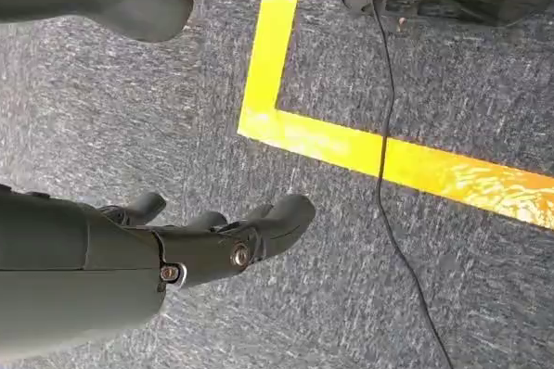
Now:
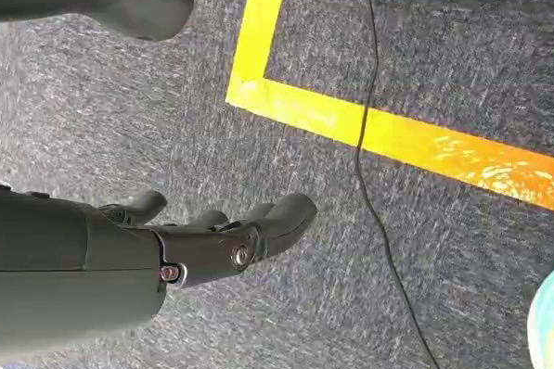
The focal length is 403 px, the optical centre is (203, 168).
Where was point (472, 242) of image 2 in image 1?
[498, 271]
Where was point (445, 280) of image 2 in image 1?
[472, 311]
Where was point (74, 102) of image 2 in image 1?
[85, 135]
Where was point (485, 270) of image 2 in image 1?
[514, 300]
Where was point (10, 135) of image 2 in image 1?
[22, 168]
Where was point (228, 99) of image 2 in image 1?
[240, 130]
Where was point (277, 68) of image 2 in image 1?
[289, 98]
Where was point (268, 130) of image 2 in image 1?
[282, 160]
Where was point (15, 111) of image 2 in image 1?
[26, 145]
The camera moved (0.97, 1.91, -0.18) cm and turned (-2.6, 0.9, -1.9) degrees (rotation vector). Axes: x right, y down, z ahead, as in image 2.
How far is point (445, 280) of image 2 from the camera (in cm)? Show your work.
Match in image 1: (472, 311)
Lens distortion: small
Corrected for the turn = (472, 311) rotated by (2.6, -0.9, 1.9) degrees = (455, 298)
Shift in y = 298 - 280 = 18 px
Pixels from centre = 298 - 168 = 130 px
Depth = (focal length · move down - pixels from centre · move ahead) / shift = (403 · 1.91 - 130 · (-0.18)) / 18 = (769.73 - (-23.4)) / 18 = 793.13 / 18 = 44.1 cm
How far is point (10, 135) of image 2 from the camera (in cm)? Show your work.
Match in image 1: (22, 168)
Lens distortion: small
Corrected for the turn = (22, 168) rotated by (2.6, -0.9, 1.9) degrees = (14, 143)
Shift in y = 143 - 135 = 8 px, too small to triangulate
Estimated depth ≈ 82.1 cm
